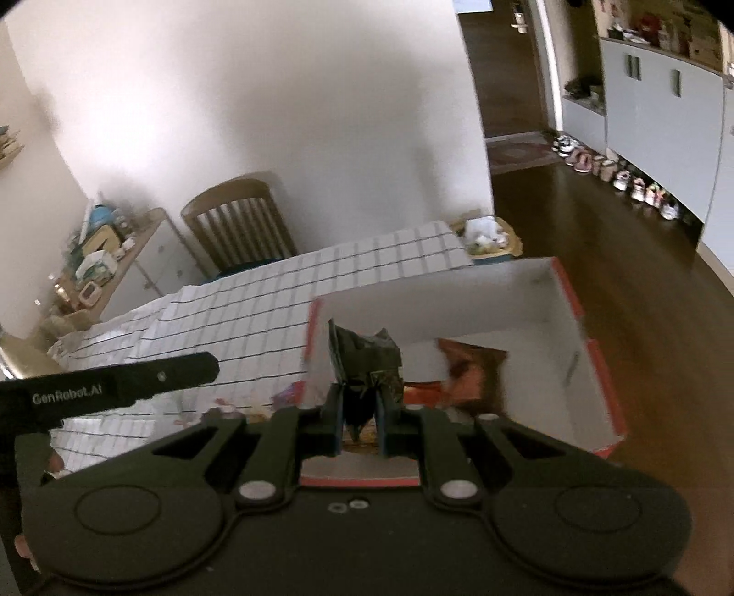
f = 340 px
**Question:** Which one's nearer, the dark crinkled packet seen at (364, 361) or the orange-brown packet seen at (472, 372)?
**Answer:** the dark crinkled packet

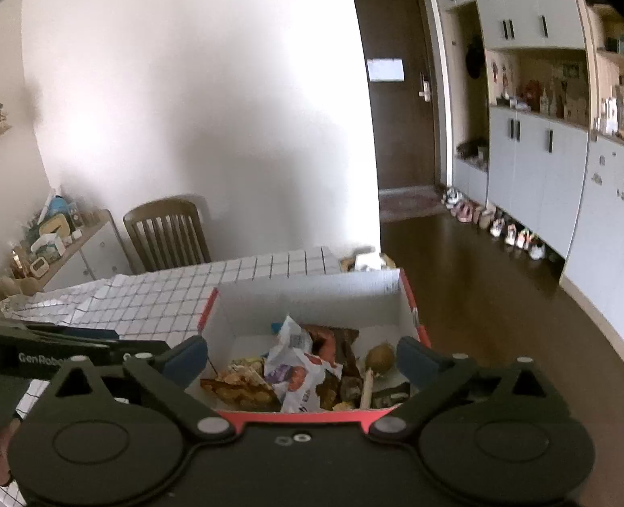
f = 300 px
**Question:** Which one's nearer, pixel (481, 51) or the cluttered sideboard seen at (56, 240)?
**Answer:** the cluttered sideboard seen at (56, 240)

